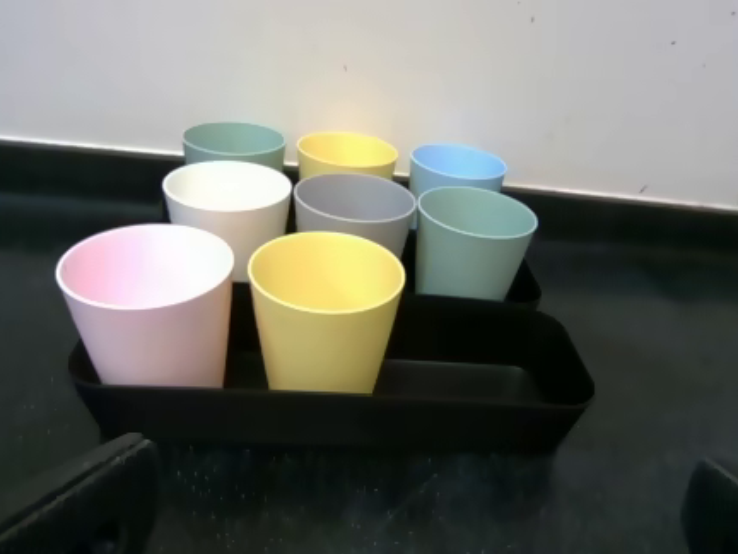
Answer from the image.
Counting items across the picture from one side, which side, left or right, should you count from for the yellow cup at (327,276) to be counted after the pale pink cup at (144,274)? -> left
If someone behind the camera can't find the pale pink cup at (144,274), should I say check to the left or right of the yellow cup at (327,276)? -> left
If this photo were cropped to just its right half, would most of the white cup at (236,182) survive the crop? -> no
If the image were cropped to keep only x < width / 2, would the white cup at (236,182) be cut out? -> no
